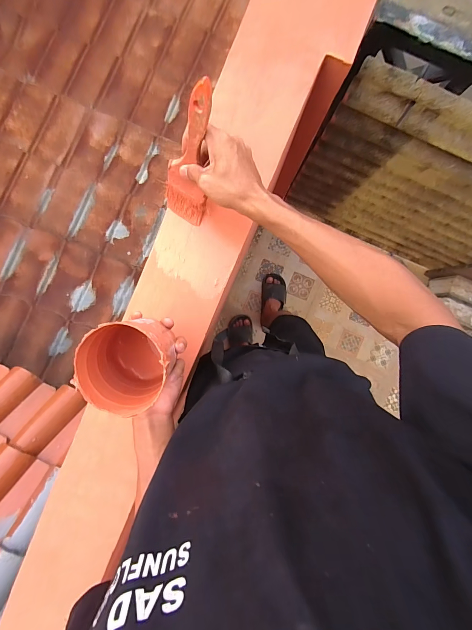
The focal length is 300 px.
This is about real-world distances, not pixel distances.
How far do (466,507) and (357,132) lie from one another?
822 millimetres

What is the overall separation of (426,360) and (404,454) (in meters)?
0.094

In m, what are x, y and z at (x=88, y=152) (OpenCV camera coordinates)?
(-0.833, -0.919, 1.701)

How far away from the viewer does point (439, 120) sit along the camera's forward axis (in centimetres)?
62.7

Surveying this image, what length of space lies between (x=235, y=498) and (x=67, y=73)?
2.362 m

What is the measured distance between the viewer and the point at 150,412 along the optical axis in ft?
1.352

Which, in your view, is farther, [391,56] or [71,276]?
[71,276]

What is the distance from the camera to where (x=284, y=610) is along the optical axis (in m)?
0.168

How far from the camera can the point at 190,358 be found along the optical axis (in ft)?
1.592

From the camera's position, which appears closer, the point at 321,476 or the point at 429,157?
the point at 321,476

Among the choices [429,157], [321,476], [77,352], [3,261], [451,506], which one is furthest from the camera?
[3,261]

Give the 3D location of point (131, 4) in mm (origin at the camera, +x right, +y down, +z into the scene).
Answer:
(-628, -1865, 1804)

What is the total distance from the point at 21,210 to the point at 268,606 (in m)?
1.996

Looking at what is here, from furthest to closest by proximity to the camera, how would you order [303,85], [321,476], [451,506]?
1. [303,85]
2. [321,476]
3. [451,506]

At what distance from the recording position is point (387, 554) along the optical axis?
17.4 centimetres

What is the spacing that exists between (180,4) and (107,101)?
76.9cm

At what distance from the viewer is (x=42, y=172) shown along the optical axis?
5.411 ft

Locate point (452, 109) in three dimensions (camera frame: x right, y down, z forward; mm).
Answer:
(424, -400, 587)

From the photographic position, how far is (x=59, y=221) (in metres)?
1.632

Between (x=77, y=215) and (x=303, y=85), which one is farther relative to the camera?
(x=77, y=215)

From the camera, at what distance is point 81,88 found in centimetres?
173.4

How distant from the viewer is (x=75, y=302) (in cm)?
159.0

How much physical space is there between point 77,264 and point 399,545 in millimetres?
1773
